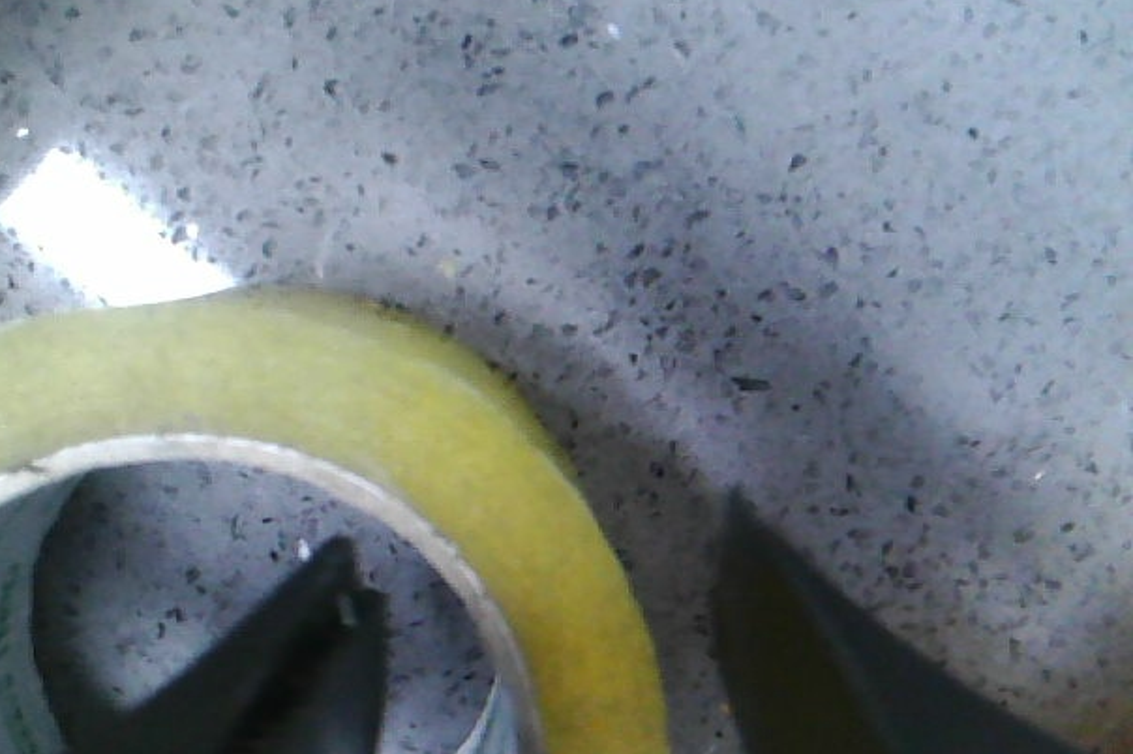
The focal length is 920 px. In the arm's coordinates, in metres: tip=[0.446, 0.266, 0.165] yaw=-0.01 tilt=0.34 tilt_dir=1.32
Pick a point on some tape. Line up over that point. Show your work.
Tape: pixel (331, 391)
Where the gripper would land: (550, 599)
Offset right in the image ≈ -0.024 m
Offset up in the image ≈ 0.028 m
Image right, in the arm's axes = (cos(yaw), sin(yaw)) = (cos(-0.01), sin(-0.01)) = (1.000, -0.010)
Image up, in the arm's axes = (-sin(yaw), cos(yaw)) = (0.010, 1.000)
Move = offset right * image right + offset up * image up = -0.024 * (1.000, -0.010) + 0.028 * (0.010, 1.000) = (-0.024, 0.028) m
Target = tip + move = (0.446, 0.266) + (-0.024, 0.028) = (0.422, 0.294) m
Length of the move = sqrt((-0.024)^2 + 0.028^2) = 0.037 m
Already lined up (within 0.02 m)? 0.037 >= 0.02, so no
